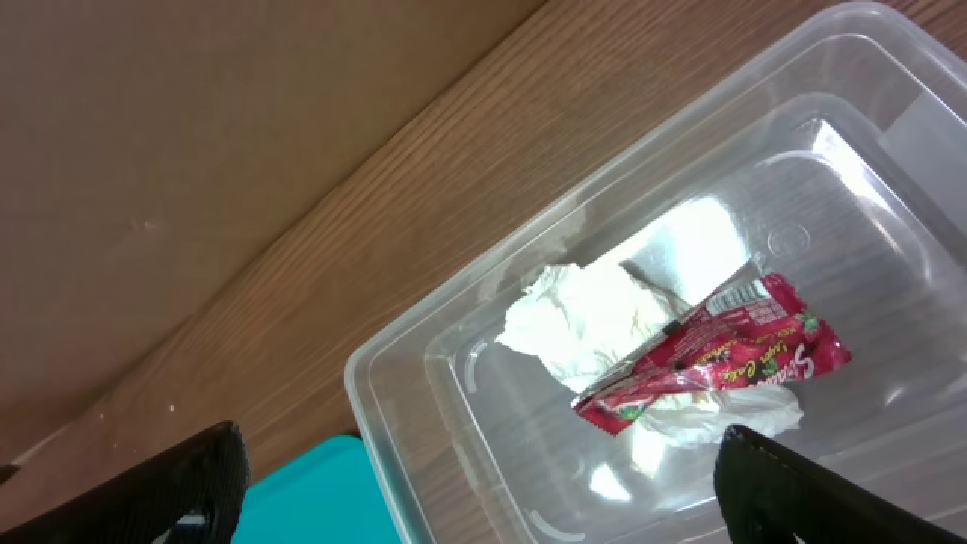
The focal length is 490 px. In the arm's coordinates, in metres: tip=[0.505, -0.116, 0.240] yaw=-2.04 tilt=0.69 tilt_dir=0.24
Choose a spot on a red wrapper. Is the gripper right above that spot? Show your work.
Red wrapper: at (750, 340)
Where the gripper would land: (646, 359)
Offset right in the image ≈ 0.050 m
Offset up in the image ≈ 0.011 m
Image right, in the arm's axes = (cos(yaw), sin(yaw)) = (cos(-2.04), sin(-2.04)) = (-0.452, -0.892)
Image up, in the arm's axes = (-sin(yaw), cos(yaw)) = (0.892, -0.452)
Move = offset right × image right + offset up × image up = 0.050 × (-0.452, -0.892) + 0.011 × (0.892, -0.452) = (-0.013, -0.050) m
New position = tip + move = (0.505, -0.116) + (-0.013, -0.050) = (0.492, -0.166) m
Distance to move = √((-0.013)² + (-0.050)²) = 0.052 m
Lined up (within 0.02 m)? 0.052 ≥ 0.02, so no
